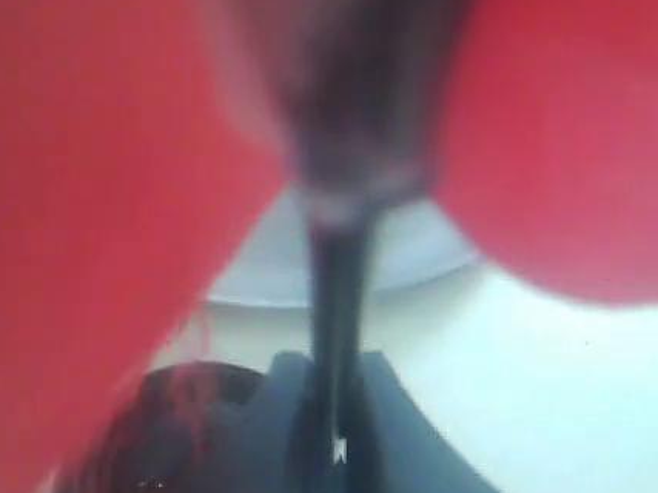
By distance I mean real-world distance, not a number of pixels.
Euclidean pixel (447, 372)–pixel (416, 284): 35 mm
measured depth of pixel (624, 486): 227 mm
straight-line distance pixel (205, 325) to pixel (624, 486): 133 mm
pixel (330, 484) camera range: 108 mm
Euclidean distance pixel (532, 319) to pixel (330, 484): 176 mm
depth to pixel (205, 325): 231 mm
